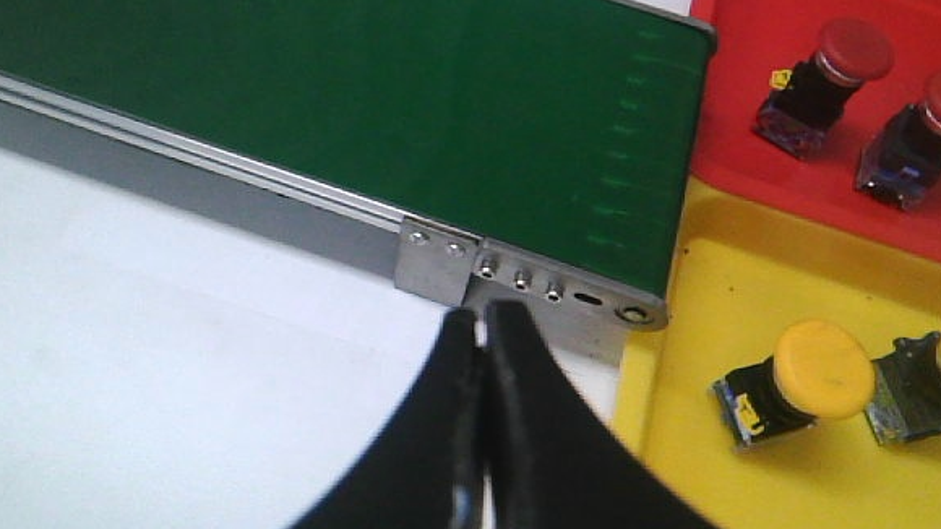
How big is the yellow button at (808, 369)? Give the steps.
Actual span ~ 3.7 cm
Endpoints: (774, 369), (872, 369)
Span in pixels = 872 - 774 = 98 px
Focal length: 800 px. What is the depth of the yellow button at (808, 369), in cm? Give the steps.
Depth = focal length * actual span / span in pixels = 800 * 3.7 / 98 = 30.2 cm
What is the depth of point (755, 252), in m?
0.41
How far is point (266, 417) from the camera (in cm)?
33.9
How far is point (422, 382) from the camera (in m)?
0.09
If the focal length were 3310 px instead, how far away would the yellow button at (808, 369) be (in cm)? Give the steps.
Depth = focal length * actual span / span in pixels = 3310 * 3.7 / 98 = 125.0 cm
